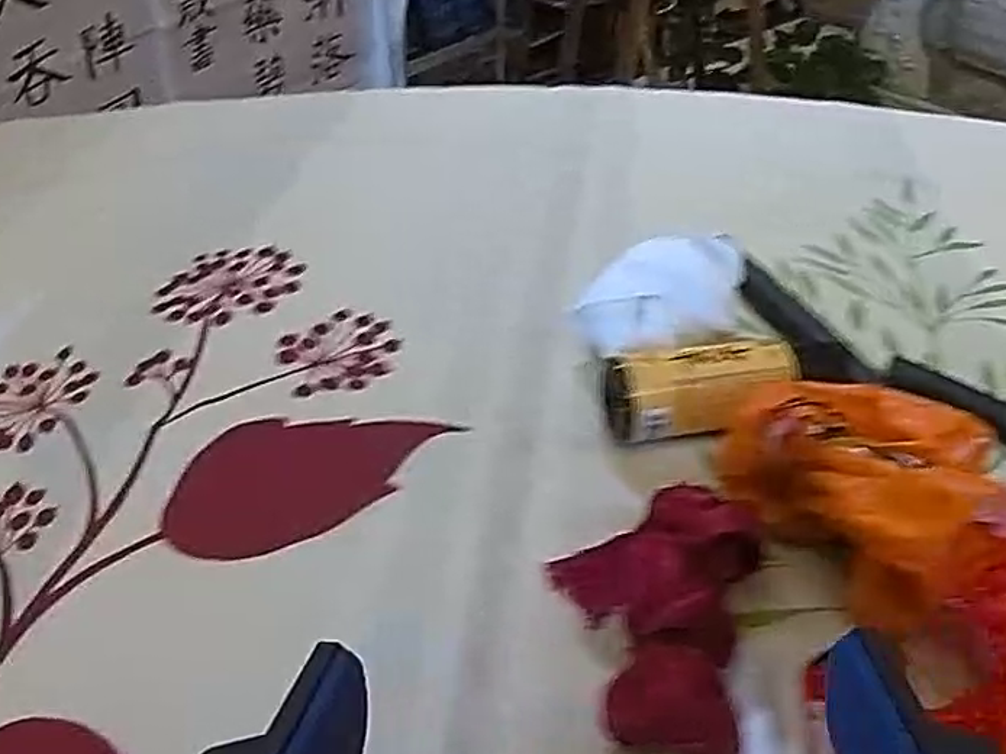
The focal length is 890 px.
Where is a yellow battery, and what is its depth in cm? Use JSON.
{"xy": [673, 392], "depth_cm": 23.1}
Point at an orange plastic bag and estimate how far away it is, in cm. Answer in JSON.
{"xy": [874, 470], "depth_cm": 17.7}
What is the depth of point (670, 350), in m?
0.240
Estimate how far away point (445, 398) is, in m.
0.256
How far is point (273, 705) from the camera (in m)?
0.179
